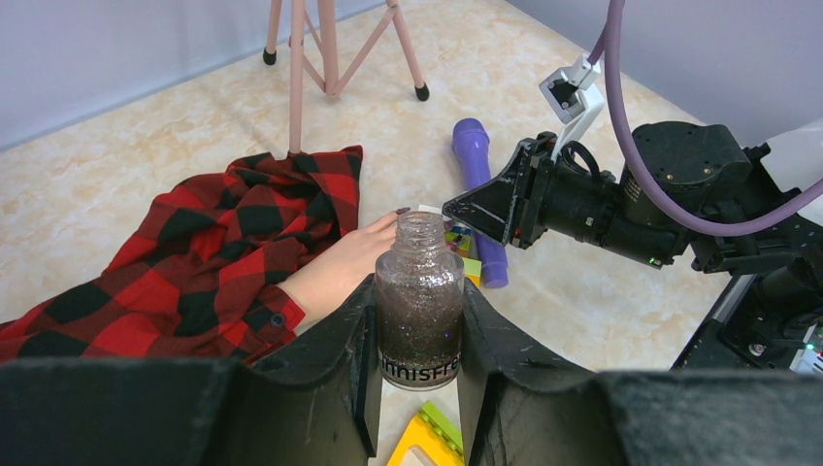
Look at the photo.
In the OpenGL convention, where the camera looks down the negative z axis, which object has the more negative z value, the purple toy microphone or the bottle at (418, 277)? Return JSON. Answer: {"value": "the purple toy microphone"}
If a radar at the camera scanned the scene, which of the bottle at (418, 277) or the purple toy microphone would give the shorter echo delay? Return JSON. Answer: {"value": "the bottle"}
